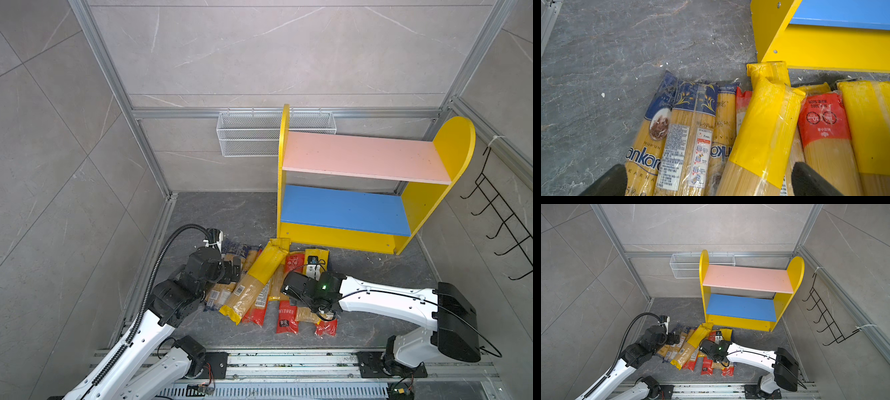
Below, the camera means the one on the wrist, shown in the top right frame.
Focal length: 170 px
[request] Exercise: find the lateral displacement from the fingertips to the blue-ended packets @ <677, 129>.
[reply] Left by 51 millimetres
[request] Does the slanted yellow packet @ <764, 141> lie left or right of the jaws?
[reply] Right
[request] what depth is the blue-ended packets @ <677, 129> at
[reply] 282 millimetres
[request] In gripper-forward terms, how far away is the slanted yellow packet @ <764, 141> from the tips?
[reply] 127 millimetres
